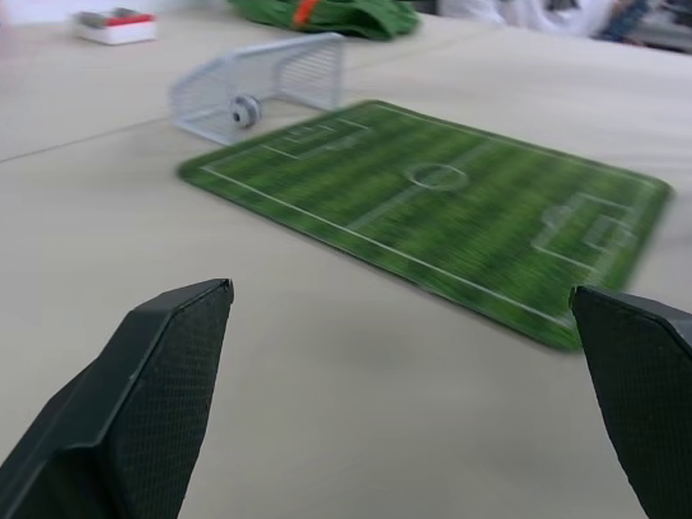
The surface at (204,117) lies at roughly 34.8 cm from the camera.
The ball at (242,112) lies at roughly 33.3 cm from the camera.
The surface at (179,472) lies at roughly 7.4 cm from the camera.
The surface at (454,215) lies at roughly 24.8 cm from the camera.
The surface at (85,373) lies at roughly 6.5 cm from the camera.
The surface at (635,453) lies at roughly 7.6 cm from the camera.
